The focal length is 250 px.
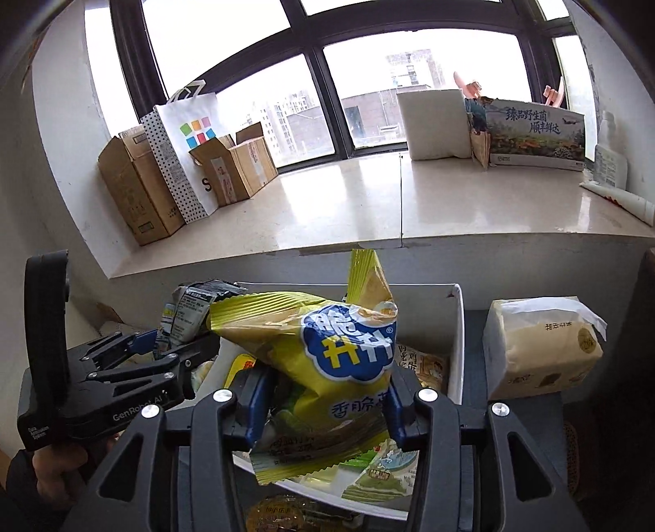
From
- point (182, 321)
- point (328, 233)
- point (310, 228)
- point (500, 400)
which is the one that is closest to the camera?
point (182, 321)

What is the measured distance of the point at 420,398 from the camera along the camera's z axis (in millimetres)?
74

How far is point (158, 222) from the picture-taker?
65.3cm

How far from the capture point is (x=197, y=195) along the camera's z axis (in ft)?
2.124

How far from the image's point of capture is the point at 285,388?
93mm

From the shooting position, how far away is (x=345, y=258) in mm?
334

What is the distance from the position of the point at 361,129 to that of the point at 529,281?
2.259 ft

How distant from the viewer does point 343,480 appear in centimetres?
20.3

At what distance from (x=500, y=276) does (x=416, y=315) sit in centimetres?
14.5

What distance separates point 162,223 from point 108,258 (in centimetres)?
27.0

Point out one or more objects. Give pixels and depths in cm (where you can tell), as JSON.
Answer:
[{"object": "tissue pack", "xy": [540, 348]}, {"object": "yellow chip bag", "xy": [328, 360], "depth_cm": 8.2}, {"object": "blue-grey table", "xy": [475, 327], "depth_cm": 30.3}, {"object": "snack packet", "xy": [278, 512]}]

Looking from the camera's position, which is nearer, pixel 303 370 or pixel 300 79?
pixel 303 370

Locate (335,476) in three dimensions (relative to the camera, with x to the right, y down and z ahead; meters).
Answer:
(0.013, 0.205, 0.210)

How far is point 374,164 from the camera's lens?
1.976 feet

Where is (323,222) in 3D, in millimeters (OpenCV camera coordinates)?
(1, -98, 394)

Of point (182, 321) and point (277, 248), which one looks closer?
point (182, 321)

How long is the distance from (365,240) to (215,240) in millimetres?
335

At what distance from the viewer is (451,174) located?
0.422 metres
